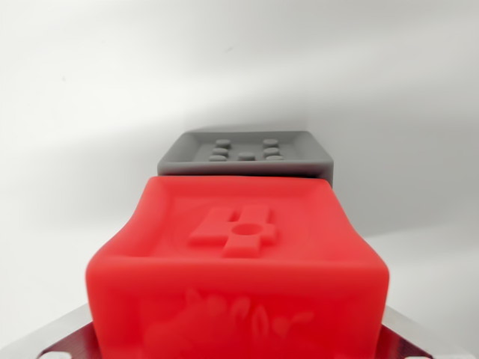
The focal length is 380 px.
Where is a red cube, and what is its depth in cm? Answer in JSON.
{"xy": [232, 267], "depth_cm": 6.9}
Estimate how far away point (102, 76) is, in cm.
15.9
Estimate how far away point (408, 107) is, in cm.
16.1
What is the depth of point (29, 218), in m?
0.178
